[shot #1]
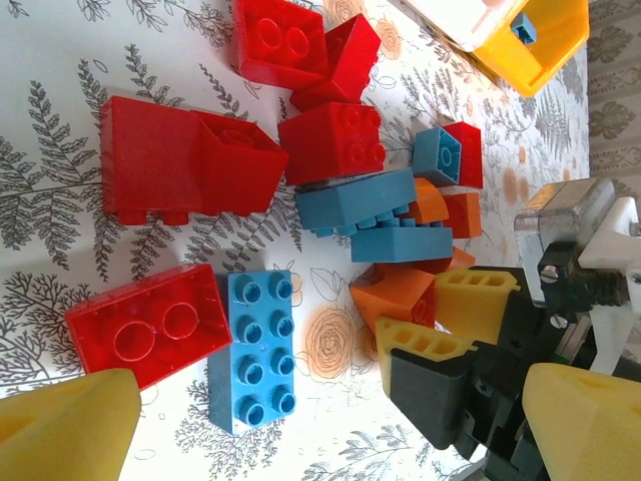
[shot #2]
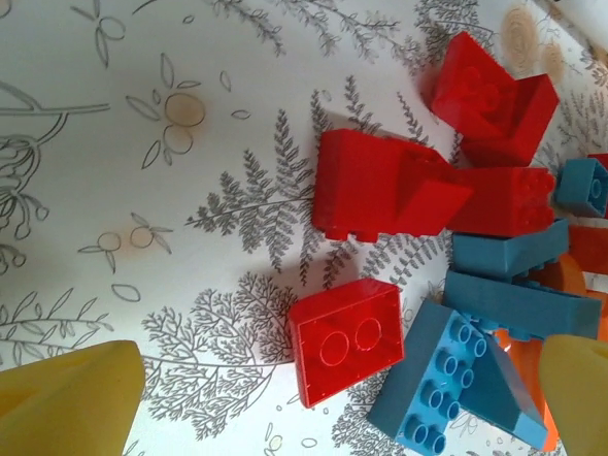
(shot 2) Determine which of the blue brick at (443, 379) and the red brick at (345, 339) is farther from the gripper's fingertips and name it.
The blue brick
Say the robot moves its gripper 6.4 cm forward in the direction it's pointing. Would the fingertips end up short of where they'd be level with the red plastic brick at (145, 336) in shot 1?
No
